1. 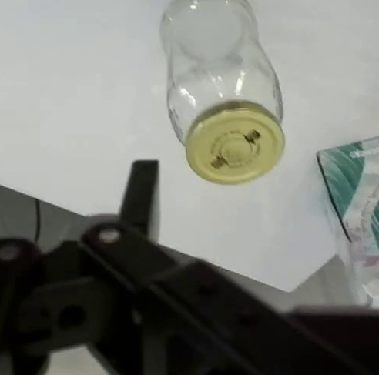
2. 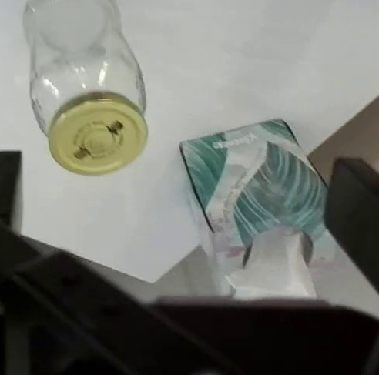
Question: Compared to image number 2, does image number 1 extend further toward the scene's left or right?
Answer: left

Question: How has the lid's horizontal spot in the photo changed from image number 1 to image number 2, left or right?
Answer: left

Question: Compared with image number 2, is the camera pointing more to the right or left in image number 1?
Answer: left

